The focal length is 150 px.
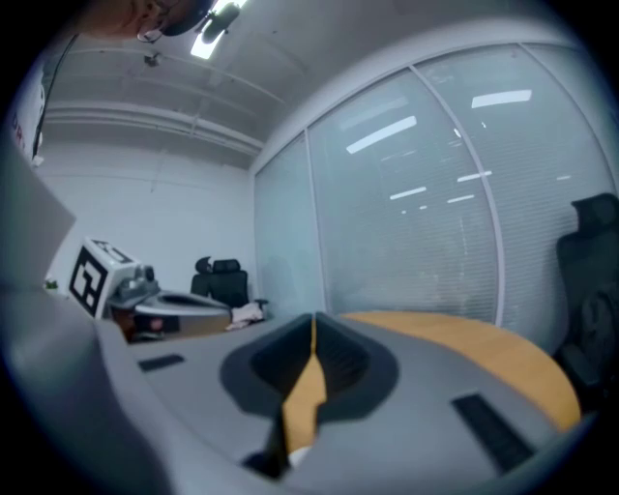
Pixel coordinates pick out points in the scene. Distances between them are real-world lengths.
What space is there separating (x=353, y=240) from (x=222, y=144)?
2.037m

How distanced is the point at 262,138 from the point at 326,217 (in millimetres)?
1744

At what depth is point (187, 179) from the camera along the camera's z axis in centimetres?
144.7

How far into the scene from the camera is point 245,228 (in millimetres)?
1928

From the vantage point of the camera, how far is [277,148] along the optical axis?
1.526 metres

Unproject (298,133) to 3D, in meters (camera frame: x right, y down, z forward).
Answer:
(-0.133, -1.124, 1.279)

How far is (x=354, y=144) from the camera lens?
88.8 centimetres

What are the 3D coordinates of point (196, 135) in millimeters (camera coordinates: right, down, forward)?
(-1392, -1316, 1250)

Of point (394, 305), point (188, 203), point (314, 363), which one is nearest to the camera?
point (314, 363)

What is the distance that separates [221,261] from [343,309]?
1516mm

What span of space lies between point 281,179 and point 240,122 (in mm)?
1607

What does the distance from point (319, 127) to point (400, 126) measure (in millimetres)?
735

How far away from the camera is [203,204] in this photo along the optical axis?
158.1 centimetres

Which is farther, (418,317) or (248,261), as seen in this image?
(248,261)

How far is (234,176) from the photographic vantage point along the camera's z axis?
190.7 centimetres

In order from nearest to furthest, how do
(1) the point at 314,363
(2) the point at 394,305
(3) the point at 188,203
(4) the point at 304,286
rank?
(1) the point at 314,363 < (2) the point at 394,305 < (4) the point at 304,286 < (3) the point at 188,203

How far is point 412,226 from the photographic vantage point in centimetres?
66.9

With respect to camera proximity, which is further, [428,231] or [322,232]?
[322,232]

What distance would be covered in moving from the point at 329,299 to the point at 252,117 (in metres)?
2.681

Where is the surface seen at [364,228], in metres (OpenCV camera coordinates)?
(0.323, -0.094, 0.863)

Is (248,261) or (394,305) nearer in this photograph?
(394,305)

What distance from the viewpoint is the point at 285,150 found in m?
1.449

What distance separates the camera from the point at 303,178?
124.6 cm
